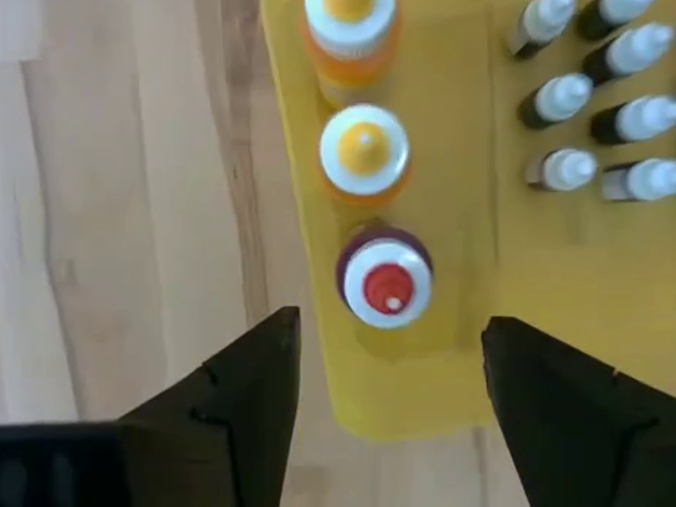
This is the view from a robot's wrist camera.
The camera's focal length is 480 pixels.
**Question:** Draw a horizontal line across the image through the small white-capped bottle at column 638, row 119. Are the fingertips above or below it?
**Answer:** Below.

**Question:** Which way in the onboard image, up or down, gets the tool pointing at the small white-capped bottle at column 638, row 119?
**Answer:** Up.

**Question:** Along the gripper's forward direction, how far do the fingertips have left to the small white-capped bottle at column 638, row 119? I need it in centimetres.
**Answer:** About 10.9 centimetres.

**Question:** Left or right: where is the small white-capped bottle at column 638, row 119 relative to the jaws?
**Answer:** Right.

